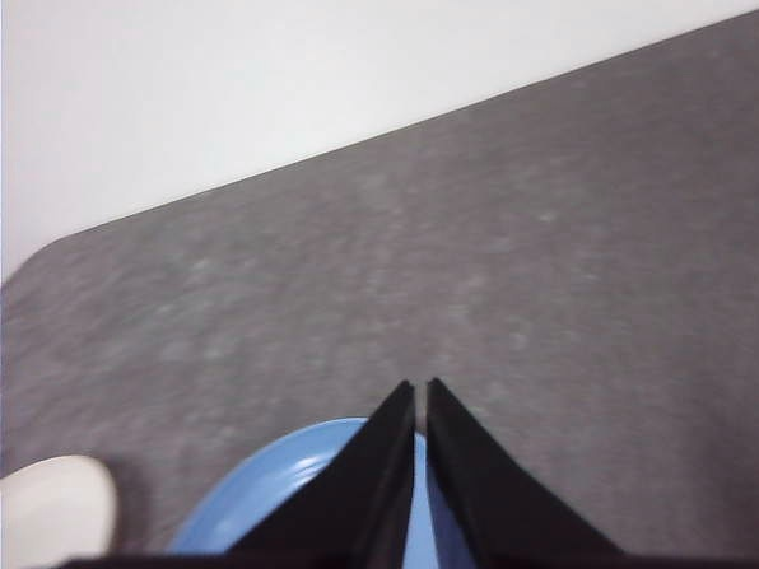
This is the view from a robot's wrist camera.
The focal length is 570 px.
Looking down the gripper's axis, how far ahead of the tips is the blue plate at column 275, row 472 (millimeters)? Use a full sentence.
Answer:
Along the gripper's pointing direction, the blue plate at column 275, row 472 lies ahead of the fingertips by 196 millimeters.
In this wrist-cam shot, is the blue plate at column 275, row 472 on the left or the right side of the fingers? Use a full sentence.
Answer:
Measured against the claw, the blue plate at column 275, row 472 lies left.
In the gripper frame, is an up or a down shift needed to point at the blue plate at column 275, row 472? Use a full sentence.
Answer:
To aim directly at the blue plate at column 275, row 472, the end effector must shift, in its own frame, down.
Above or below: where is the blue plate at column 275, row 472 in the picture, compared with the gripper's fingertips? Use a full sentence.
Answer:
In the picture, the blue plate at column 275, row 472 is below the gripper's fingertips.
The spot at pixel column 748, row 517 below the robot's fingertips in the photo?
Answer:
Yes.
